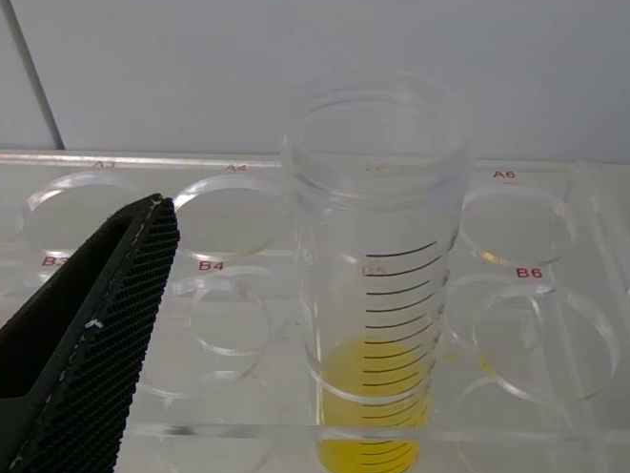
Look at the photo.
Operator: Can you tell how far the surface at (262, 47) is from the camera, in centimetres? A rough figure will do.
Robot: 26
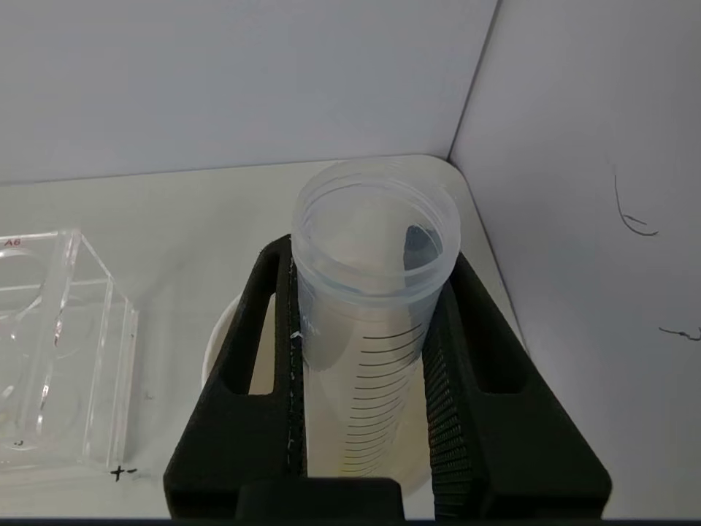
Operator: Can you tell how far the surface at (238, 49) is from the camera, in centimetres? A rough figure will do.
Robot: 23
